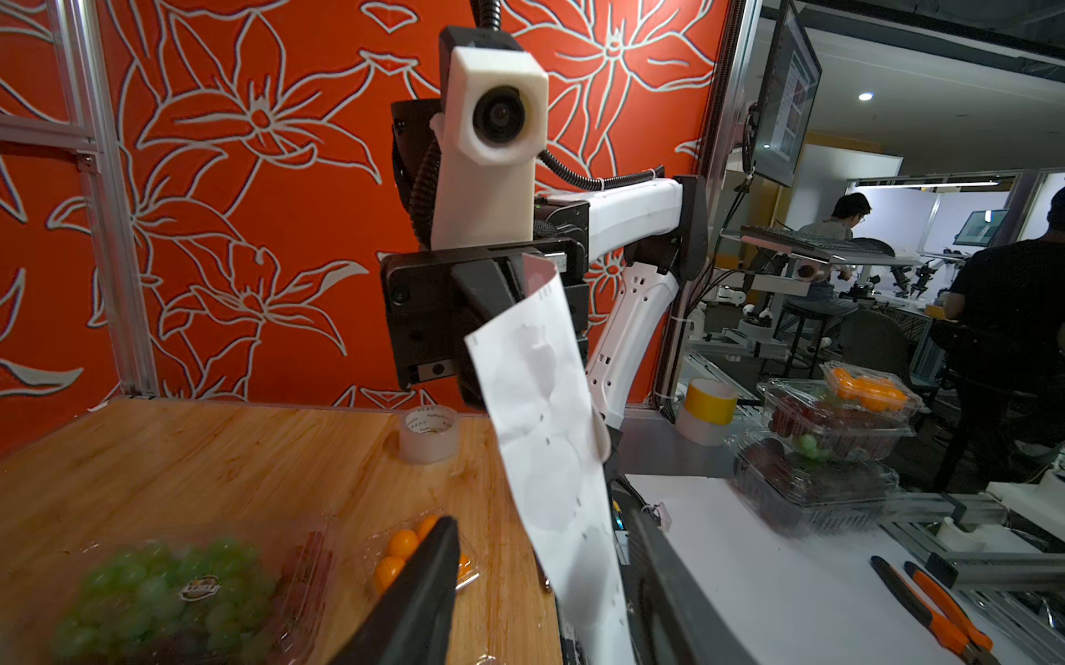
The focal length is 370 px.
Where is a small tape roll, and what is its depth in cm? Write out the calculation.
Position in the image: (430, 423)
Opposite edges: (399, 434), (459, 434)
Apparent size = 459 - 399 = 60 px
Real size ≈ 9.0 cm
Distance = focal length * real size / apparent size = 370 * 9.0 / 60 = 55.5 cm
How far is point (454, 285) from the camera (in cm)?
16.4
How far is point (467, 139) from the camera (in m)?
0.146
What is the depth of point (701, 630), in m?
0.061
